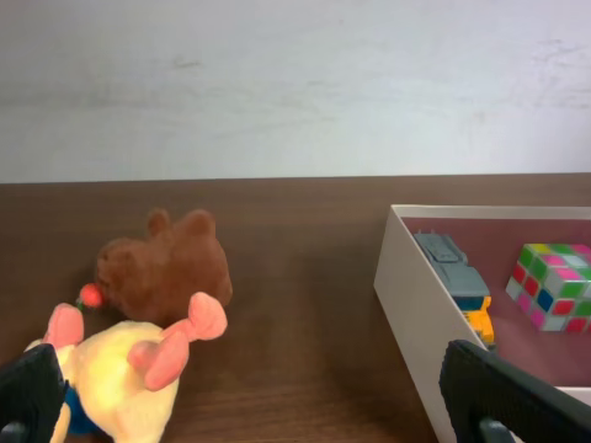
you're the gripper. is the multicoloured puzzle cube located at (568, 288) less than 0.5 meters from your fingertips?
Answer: yes
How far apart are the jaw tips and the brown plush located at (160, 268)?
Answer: Around 0.241 meters to the brown plush located at (160, 268).
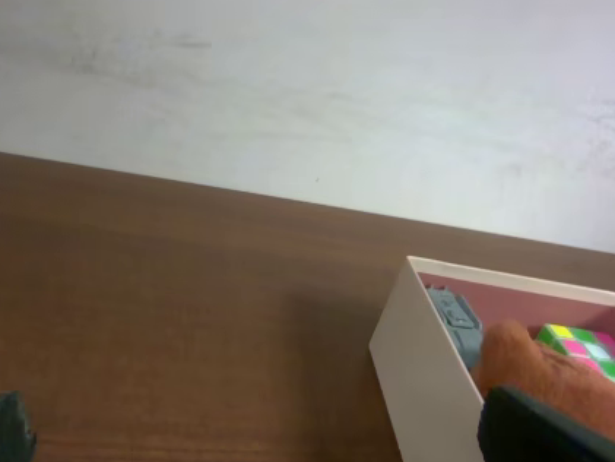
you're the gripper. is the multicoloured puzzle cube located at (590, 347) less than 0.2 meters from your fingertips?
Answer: no
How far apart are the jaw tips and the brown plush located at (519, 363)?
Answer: Around 0.209 meters to the brown plush located at (519, 363).
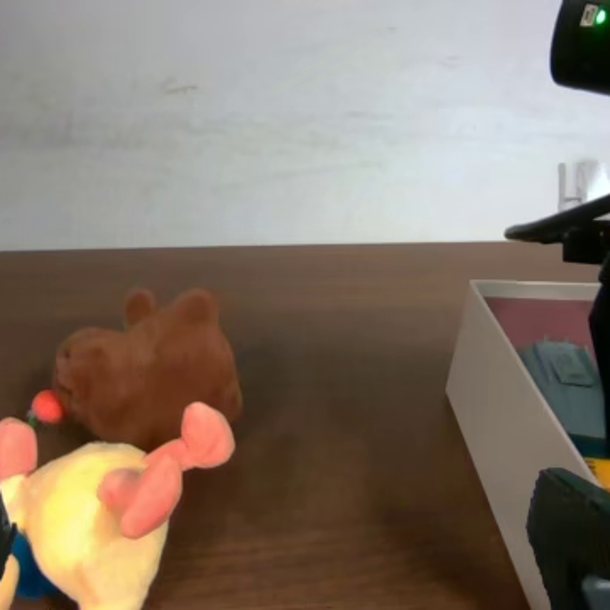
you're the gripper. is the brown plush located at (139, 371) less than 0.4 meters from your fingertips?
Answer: yes
